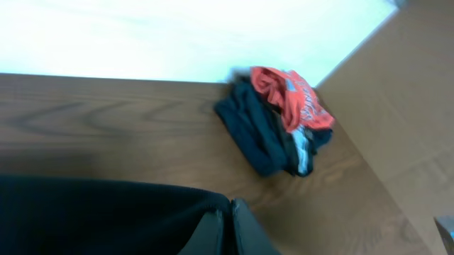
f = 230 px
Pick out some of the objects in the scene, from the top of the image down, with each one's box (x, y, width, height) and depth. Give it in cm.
1. red cloth: [250, 67, 84, 65]; 52.5 cm
2. dark blue folded clothing: [312, 129, 21, 22]; 62.5 cm

